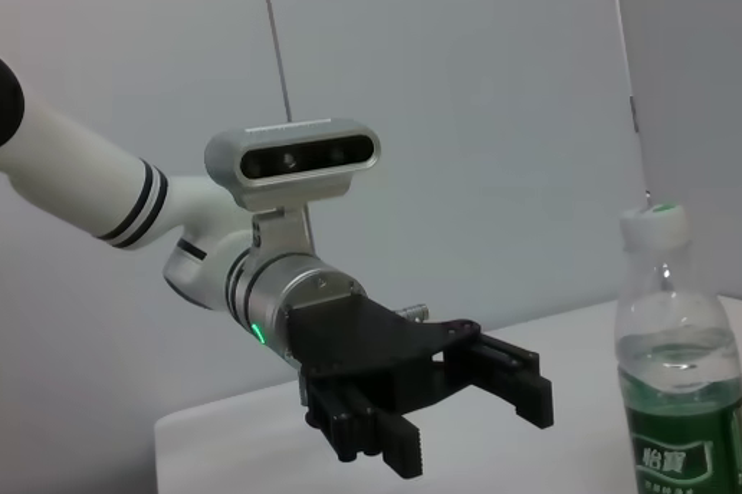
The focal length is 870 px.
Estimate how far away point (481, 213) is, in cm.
95.7
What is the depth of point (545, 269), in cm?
98.5
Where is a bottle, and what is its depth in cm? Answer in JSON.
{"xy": [678, 371], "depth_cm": 42.2}
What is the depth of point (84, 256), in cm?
82.3
